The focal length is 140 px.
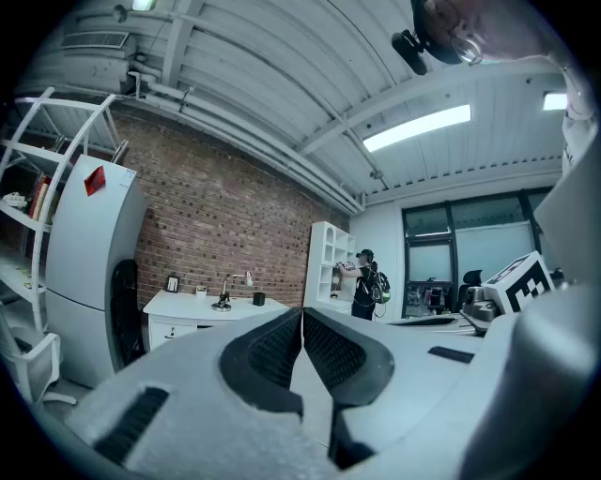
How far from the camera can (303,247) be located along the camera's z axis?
219.4 centimetres

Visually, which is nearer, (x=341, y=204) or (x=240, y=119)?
(x=240, y=119)

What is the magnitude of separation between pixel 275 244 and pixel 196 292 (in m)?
1.081

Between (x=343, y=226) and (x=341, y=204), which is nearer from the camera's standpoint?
(x=341, y=204)

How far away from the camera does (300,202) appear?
223.8 centimetres

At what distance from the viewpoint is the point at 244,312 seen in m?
1.019

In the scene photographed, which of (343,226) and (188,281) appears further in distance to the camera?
(343,226)

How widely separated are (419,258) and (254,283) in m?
2.940

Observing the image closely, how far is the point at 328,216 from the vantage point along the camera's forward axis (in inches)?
106.33

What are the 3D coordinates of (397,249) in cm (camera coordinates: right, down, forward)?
(183.9, 19.9, 237.4)

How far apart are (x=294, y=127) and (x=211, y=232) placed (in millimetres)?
1697

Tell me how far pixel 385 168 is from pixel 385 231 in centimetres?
121.6

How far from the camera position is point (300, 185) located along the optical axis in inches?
89.90

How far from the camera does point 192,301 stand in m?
0.959

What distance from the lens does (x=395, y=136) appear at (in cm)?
116.6

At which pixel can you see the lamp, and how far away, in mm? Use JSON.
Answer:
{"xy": [225, 293], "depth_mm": 995}

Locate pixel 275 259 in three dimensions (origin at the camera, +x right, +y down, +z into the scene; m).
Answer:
(-0.326, 0.262, 1.839)

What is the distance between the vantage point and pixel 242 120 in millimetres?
1175
